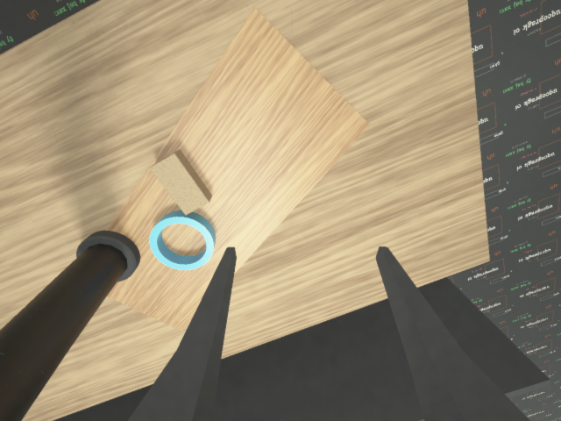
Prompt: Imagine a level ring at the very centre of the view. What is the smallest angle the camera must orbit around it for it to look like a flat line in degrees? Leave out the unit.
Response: 65

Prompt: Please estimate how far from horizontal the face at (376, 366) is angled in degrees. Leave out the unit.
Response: 90

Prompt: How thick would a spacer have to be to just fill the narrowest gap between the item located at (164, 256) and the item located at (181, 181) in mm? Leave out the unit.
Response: 6

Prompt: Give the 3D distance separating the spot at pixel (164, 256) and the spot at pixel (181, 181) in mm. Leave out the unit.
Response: 135

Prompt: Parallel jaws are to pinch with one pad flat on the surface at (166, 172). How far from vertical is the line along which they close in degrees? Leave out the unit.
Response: 0

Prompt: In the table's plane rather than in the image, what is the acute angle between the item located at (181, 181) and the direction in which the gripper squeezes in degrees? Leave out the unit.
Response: 63

